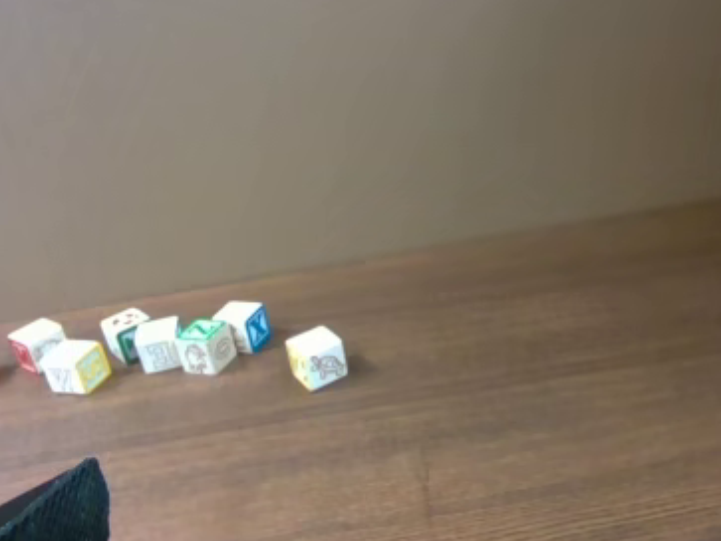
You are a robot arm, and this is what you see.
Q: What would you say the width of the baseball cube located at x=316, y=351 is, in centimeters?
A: 3.8 cm
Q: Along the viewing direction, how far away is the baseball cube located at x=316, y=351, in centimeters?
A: 43.9 cm
